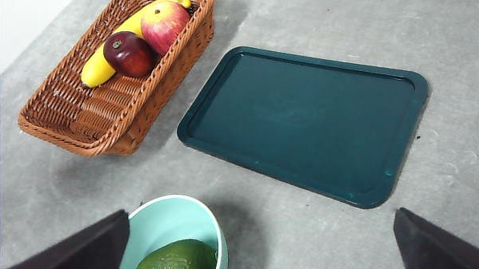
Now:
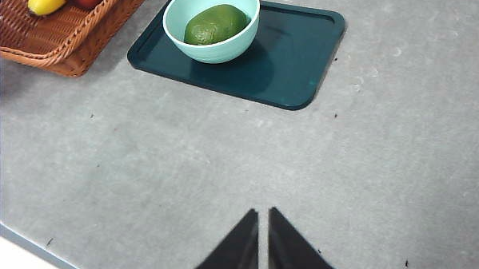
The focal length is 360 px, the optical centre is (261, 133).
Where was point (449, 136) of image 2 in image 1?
out of view
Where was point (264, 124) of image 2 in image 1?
[329, 227]
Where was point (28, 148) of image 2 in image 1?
hidden
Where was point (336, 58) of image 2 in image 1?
[418, 136]
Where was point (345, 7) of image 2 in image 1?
[428, 63]
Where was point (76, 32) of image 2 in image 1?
[122, 116]
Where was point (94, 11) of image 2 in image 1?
[141, 89]
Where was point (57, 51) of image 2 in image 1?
[103, 139]
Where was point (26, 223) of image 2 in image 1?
out of view
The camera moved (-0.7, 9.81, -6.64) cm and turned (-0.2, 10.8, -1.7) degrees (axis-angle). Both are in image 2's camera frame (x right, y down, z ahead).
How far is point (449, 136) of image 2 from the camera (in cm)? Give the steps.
Same point in image 1: out of view, so can't triangulate
Estimated depth ≈ 36.8 cm
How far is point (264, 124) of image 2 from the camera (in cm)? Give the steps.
Same point in image 1: (329, 227)
Lens distortion: small
Corrected for the turn = (329, 227) rotated by (0.2, -10.8, 1.7) degrees = (258, 225)
Parallax in y = 225 − 124 = 101 px
Pixels from centre = 225 − 133 = 92 px
Depth = (focal length × move down − pixels from centre × move ahead) ÷ parallax = (360 × 9.81 − 92 × (-6.64)) ÷ 101 = (3531.6 − (-610.88)) ÷ 101 = 4142.48 ÷ 101 = 41.0 cm
